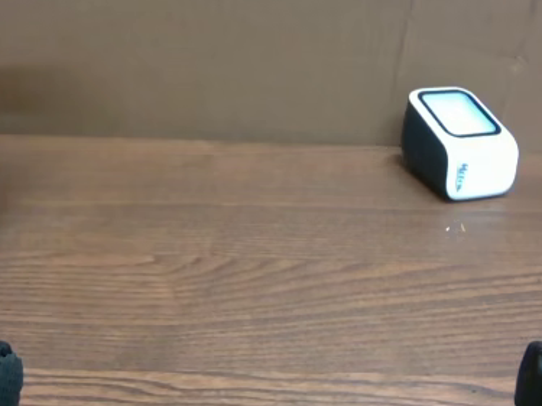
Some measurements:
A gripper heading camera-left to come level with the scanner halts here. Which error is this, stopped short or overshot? overshot
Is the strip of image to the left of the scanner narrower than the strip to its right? no
